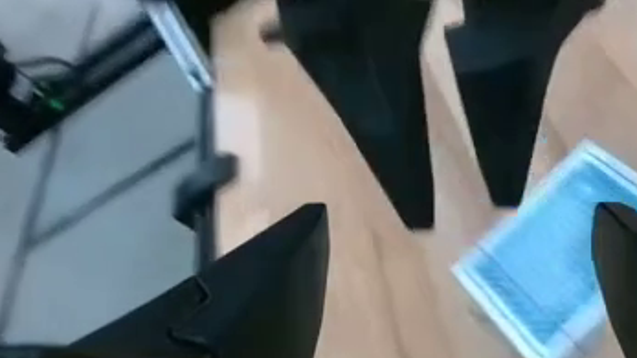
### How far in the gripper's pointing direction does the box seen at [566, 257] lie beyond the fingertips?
12.4 cm more.

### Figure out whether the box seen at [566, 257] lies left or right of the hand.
Right for the box seen at [566, 257].

